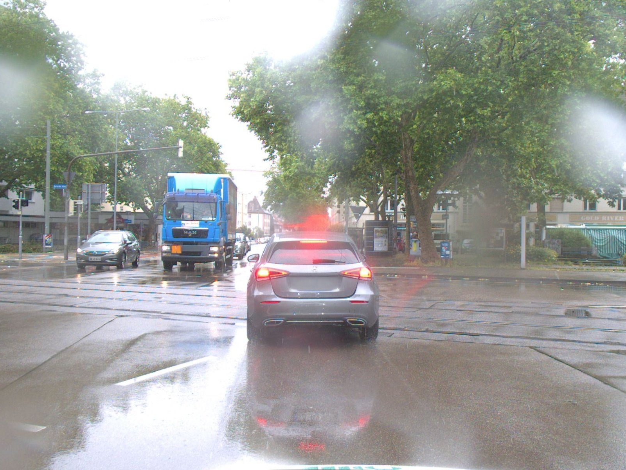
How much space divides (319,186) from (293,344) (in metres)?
54.2

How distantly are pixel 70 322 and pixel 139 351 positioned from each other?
9.21ft

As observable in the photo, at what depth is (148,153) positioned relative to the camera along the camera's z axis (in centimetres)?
7132

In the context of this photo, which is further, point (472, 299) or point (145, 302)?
point (472, 299)

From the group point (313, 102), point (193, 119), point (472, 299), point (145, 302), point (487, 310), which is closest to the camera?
point (487, 310)

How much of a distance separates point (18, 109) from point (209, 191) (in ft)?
95.2

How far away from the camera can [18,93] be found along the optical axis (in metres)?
46.3

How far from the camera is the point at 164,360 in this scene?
7416 mm

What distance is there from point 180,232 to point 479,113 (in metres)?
14.4

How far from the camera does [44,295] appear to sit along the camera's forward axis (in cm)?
1408

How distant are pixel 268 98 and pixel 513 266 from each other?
14.9 m

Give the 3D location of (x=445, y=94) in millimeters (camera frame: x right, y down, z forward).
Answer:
(6065, -6108, 28856)

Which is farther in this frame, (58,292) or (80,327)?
(58,292)

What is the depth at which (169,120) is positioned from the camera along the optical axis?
7291 centimetres

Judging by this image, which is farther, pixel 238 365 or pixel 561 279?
pixel 561 279

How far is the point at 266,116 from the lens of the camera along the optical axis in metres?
31.8

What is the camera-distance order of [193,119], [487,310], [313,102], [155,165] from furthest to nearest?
[193,119], [155,165], [313,102], [487,310]

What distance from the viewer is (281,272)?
310 inches

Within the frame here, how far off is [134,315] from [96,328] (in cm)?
161

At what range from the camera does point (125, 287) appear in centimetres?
1674

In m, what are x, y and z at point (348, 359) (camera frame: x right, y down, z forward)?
(0.44, 1.45, 7.75)

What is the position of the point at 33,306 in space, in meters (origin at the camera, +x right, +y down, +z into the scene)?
(-5.39, 1.30, 12.25)

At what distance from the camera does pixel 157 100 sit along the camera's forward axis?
73.6 meters
